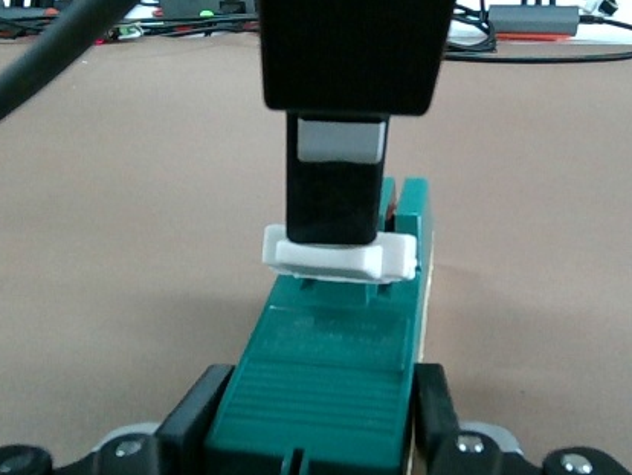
Q1. how far past the spot at <112, 460> is the spot at <525, 434>, depth-wise
A1. 4.2 cm

Q2. From the camera's point of view, how much farther is the spot at <35, 35> than the spot at <478, 206>?
A2. 40.2 cm

Q3. Depth to the spot at <438, 31>, please.
A3. 11.0 cm

Q4. I want to know how far the spot at <626, 231> is from the camera.
A4. 24.7 cm

